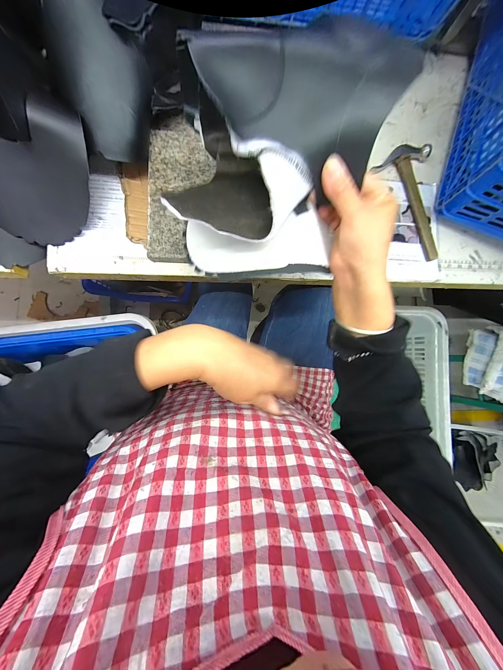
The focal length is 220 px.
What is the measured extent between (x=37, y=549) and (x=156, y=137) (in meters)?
0.55

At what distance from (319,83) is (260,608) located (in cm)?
40.8

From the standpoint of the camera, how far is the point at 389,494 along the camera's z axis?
0.677 feet

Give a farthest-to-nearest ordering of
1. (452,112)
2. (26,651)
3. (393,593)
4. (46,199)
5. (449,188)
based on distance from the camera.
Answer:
(452,112)
(449,188)
(46,199)
(393,593)
(26,651)

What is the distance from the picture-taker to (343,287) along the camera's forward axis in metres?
0.27

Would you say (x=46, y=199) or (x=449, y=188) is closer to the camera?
(x=46, y=199)

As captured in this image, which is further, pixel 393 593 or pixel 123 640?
pixel 393 593

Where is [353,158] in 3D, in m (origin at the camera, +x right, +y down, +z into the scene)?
(0.101, -0.174, 0.219)

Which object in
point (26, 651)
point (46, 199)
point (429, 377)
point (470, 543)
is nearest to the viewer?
point (26, 651)

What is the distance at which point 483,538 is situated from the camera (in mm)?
189

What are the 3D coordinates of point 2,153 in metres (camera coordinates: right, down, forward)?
(-0.348, -0.254, 0.310)

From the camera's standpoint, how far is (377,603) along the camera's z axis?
129mm

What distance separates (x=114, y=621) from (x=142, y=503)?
0.168 ft

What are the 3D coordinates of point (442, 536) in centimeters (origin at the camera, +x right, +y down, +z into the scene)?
(14.5, 15.3, 16.8)

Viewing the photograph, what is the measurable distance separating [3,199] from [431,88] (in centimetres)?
86.9

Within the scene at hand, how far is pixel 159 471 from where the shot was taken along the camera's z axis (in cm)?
17.7

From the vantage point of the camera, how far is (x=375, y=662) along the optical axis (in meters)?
0.11

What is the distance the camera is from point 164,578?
5.42 inches

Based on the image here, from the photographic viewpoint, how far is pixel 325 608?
130 mm

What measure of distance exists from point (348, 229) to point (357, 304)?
0.276 ft

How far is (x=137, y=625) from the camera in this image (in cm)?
11.9

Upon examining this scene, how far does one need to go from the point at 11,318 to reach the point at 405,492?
1560 mm

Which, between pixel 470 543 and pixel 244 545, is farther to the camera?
pixel 470 543
